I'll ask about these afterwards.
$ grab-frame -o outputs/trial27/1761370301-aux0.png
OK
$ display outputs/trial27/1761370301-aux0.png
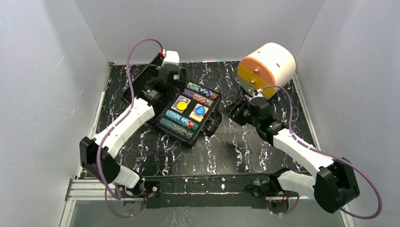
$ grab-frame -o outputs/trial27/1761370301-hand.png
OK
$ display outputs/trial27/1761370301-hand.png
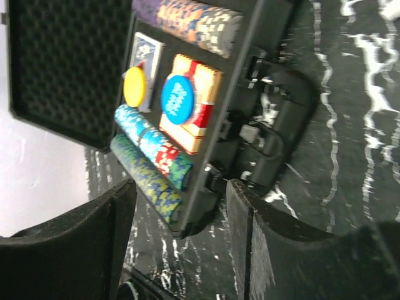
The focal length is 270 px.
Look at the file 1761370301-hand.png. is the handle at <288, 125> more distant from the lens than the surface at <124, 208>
yes

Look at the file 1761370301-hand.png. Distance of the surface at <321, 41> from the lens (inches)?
9.3 inches

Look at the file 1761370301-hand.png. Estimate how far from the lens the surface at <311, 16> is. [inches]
9.5 inches

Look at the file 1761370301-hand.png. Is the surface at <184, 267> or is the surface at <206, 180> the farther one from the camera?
the surface at <184, 267>

